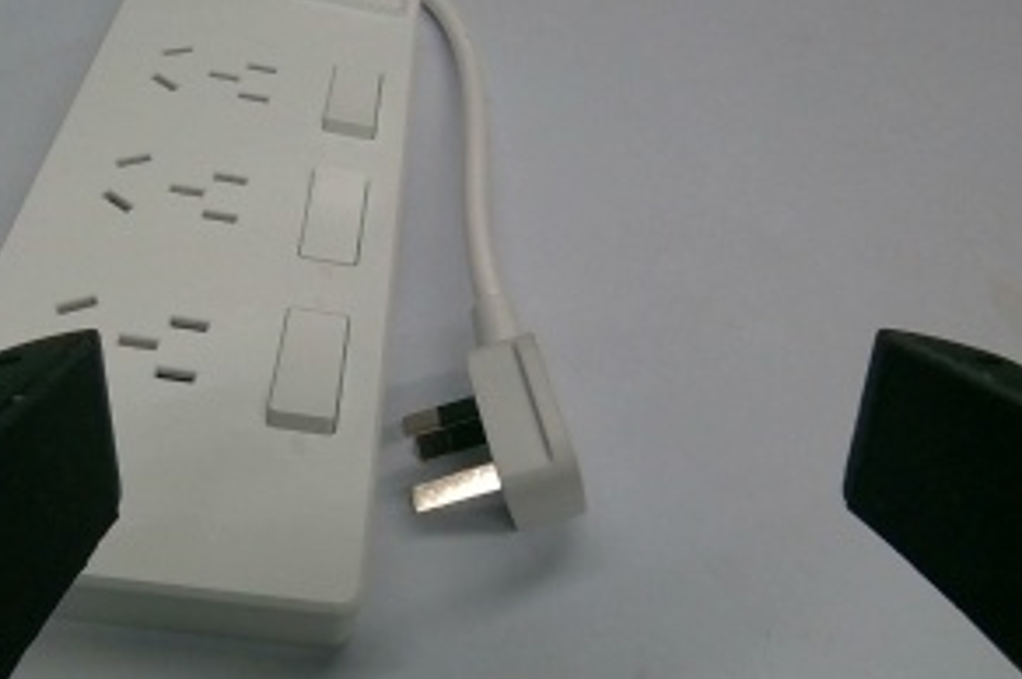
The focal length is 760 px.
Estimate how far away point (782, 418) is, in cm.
20.9
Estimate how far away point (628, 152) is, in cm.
25.9
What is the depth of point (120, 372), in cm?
15.1
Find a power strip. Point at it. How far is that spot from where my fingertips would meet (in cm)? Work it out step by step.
Where the fingertips would meet: at (498, 363), depth ≈ 11.2 cm
Power strip: at (201, 239), depth ≈ 17.3 cm
Forward = object depth − fingertip depth = 17.3 − 11.2 = 6.1 cm
Right of the fingertips ≈ -6.2 cm
Down from the fingertips ≈ -2.7 cm
Straight-line distance = √(forward² + right² + down²) = √(6.1² + (-6.2)² + (-2.7)²) = 9.1 cm
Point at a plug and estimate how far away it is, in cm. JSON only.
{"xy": [505, 418], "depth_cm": 15.5}
